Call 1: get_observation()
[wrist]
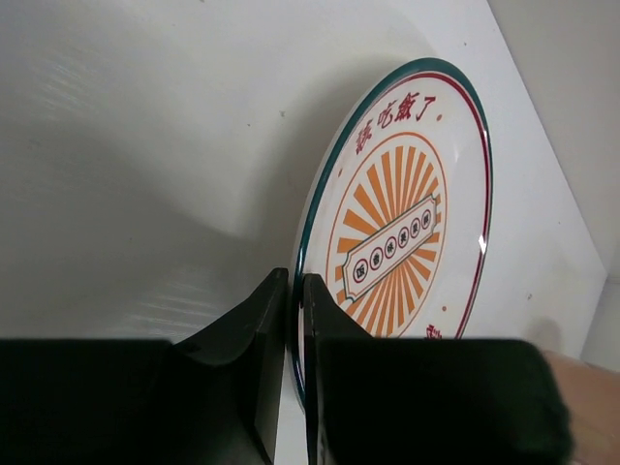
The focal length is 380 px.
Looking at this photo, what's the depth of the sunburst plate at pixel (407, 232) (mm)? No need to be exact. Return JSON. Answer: {"value_mm": 222}
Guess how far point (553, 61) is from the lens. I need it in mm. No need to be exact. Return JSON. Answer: {"value_mm": 269}
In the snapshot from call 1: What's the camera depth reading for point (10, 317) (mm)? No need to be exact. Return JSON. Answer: {"value_mm": 105}
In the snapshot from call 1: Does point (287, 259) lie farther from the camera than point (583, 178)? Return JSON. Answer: {"value": false}
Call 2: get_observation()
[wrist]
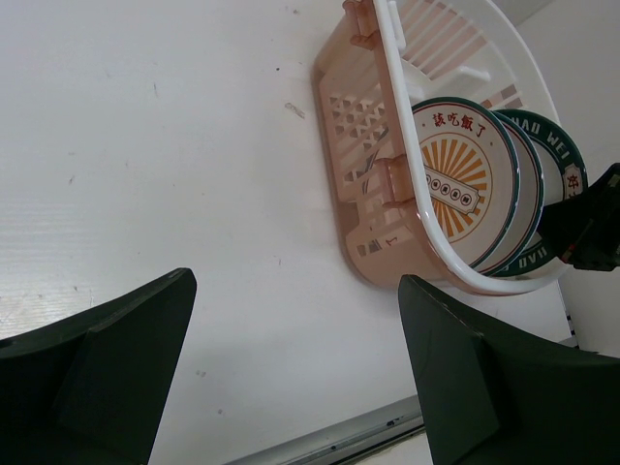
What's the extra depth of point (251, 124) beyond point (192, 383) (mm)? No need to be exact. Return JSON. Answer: {"value_mm": 100}
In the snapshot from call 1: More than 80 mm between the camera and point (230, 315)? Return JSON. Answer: {"value": true}
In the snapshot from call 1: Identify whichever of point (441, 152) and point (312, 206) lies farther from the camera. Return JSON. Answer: {"value": "point (441, 152)"}
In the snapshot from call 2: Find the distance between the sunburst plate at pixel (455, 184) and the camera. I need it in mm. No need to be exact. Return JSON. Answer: {"value_mm": 408}
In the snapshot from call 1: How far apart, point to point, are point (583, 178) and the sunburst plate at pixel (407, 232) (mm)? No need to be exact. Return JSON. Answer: {"value_mm": 334}
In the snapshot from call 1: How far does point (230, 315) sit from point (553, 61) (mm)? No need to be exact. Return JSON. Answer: {"value_mm": 297}
